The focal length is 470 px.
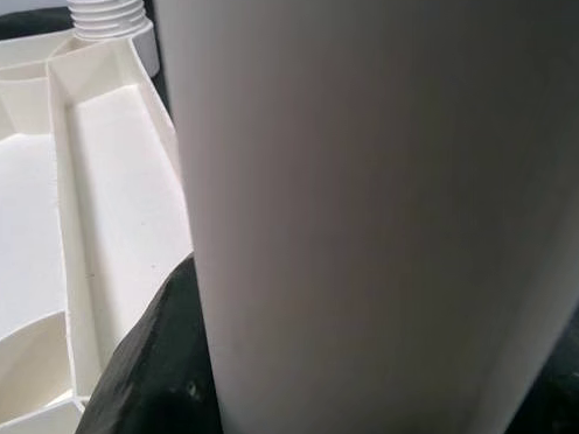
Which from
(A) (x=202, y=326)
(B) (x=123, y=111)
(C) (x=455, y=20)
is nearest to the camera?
(C) (x=455, y=20)

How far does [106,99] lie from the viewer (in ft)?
1.053

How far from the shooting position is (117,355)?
65mm

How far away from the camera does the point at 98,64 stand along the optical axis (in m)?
0.322

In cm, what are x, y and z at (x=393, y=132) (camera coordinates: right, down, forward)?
(1.0, -0.8, 4.5)

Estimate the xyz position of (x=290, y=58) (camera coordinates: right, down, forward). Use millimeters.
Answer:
(0, -15, 43)

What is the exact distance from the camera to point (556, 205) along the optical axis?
48 millimetres

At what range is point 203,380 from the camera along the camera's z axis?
60 millimetres

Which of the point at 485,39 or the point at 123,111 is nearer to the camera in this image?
the point at 485,39

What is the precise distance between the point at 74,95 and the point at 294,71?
0.318m

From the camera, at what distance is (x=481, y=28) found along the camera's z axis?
4.0 centimetres

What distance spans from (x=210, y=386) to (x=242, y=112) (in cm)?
3.6

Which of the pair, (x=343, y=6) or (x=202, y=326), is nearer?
(x=343, y=6)

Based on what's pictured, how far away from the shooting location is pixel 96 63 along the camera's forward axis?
1.055 ft

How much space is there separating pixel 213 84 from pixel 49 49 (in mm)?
338

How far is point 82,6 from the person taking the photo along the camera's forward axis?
0.321m

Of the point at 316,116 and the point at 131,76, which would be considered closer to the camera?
the point at 316,116

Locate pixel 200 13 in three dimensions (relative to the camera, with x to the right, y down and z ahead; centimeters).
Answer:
(-0.8, -1.9, 4.3)

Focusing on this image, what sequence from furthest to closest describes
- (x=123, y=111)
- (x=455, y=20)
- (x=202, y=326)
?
(x=123, y=111) > (x=202, y=326) > (x=455, y=20)

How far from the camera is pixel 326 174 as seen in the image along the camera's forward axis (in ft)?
0.156

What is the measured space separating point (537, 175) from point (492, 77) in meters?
0.011
